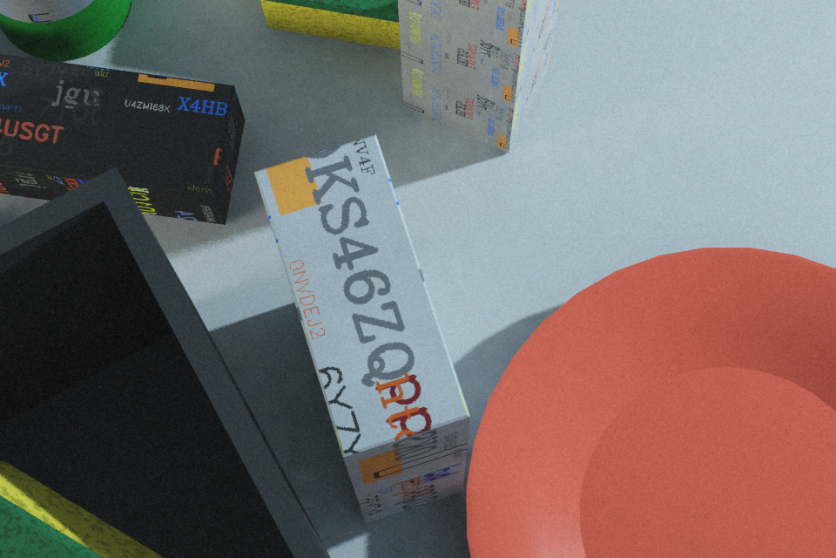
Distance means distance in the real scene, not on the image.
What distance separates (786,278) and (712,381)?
0.05 metres

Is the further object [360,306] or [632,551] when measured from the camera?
[632,551]

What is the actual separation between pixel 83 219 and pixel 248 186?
18.0 cm

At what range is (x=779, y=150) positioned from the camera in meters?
0.70

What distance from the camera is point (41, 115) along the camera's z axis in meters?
0.67

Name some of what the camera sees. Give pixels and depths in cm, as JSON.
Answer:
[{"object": "box", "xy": [369, 326], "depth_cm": 51.5}]

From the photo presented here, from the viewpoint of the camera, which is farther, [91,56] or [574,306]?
[91,56]

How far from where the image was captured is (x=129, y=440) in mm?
669

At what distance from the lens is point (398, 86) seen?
711 mm

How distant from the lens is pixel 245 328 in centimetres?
68.4

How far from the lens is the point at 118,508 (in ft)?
2.17

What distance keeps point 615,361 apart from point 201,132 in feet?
0.62

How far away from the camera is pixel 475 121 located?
684mm

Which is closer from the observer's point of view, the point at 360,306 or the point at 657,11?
the point at 360,306

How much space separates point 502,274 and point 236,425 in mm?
212

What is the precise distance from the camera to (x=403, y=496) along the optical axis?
0.62 metres

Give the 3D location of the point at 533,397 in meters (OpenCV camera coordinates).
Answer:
(0.045, 0.046, 0.658)

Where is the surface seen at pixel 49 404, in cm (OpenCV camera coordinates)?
(-14.8, 5.0, 67.4)
